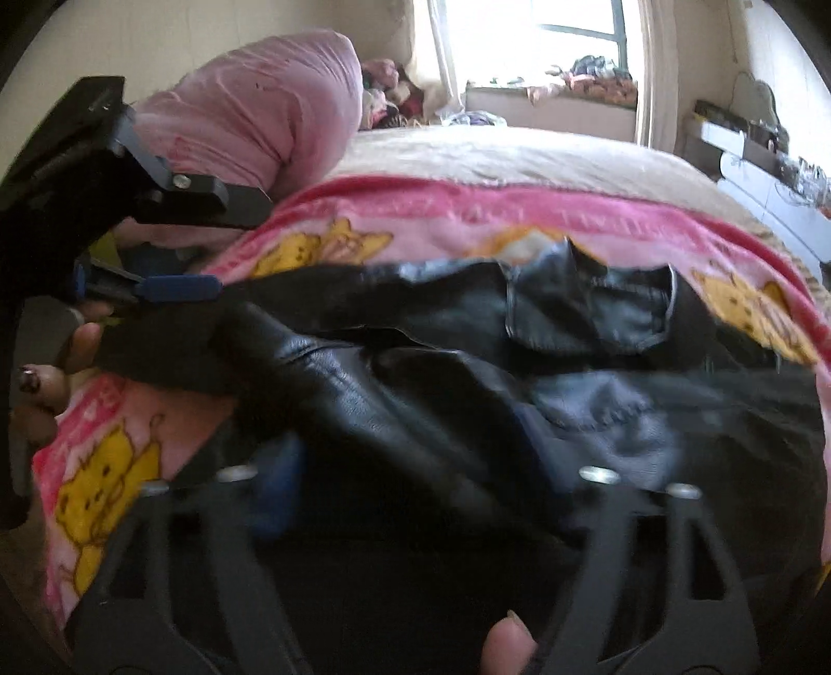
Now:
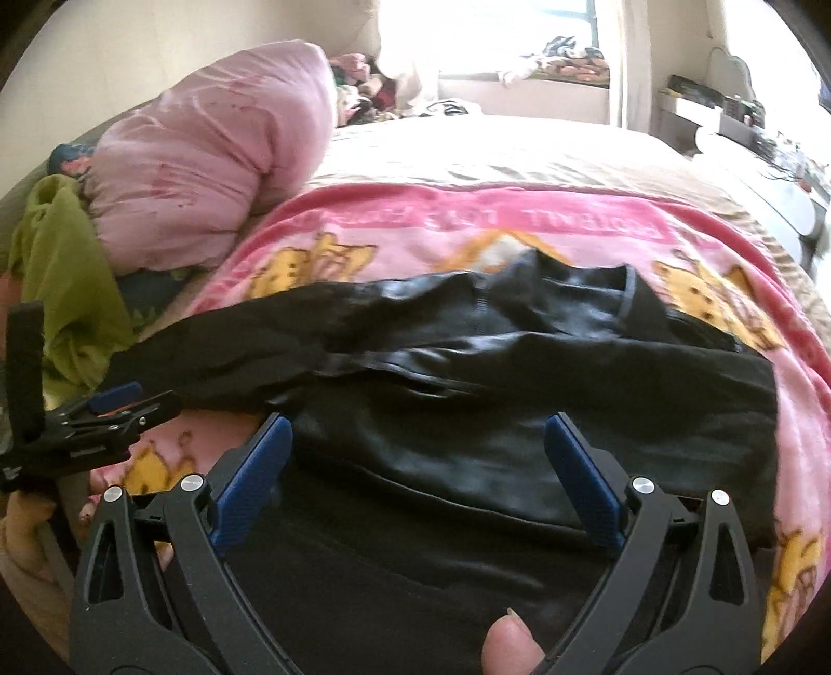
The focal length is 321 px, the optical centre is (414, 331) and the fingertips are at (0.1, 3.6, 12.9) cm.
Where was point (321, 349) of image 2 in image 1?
[321, 328]
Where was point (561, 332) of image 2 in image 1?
[599, 331]
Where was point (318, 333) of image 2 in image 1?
[321, 314]
